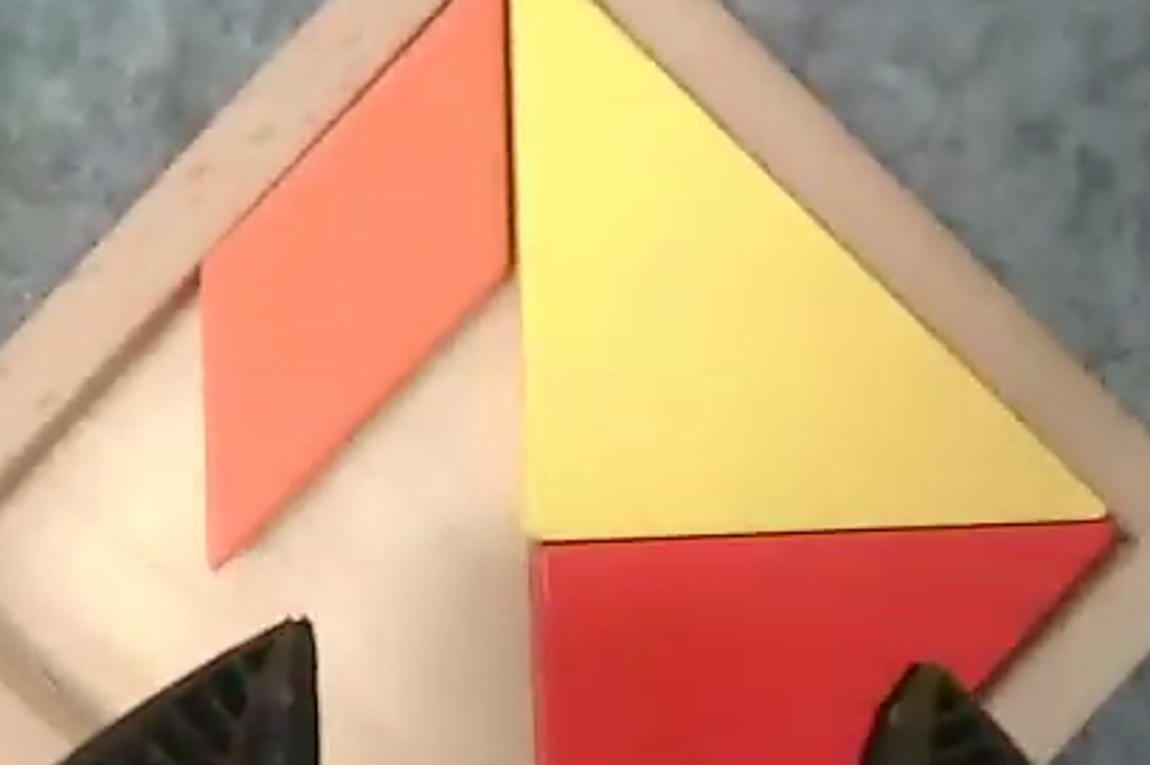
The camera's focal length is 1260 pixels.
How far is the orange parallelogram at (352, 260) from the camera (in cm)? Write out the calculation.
Real size: about 2.7 cm
Edge pixels: (276, 187), (440, 344)
Apparent size = sqrt((440 - 276)^2 + (344 - 187)^2) = 227 px
Distance = focal length * real size / apparent size = 1260 * 2.7 / 227 = 15.0 cm
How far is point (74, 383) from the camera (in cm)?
15.1
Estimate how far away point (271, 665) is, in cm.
11.7
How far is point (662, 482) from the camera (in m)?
0.149
